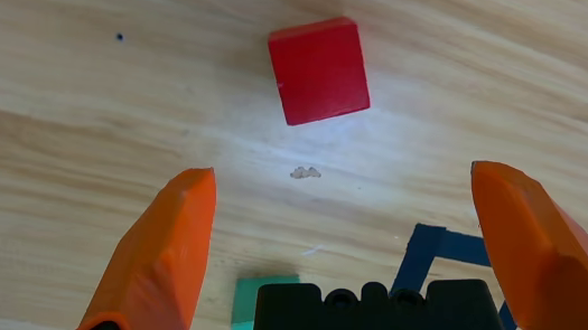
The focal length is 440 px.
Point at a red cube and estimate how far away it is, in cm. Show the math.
Pixel: (318, 69)
Endpoints: (276, 80), (364, 61)
Size in the image = sqrt((364 - 276)^2 + (80 - 61)^2) = 90 px
Actual size ≈ 4.1 cm
Depth = focal length * actual size / size in the image = 440 * 4.1 / 90 = 20.0 cm
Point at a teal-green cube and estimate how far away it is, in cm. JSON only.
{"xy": [246, 305], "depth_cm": 26.0}
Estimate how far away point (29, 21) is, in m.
0.217
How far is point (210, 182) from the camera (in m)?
0.128
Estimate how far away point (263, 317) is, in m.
0.075
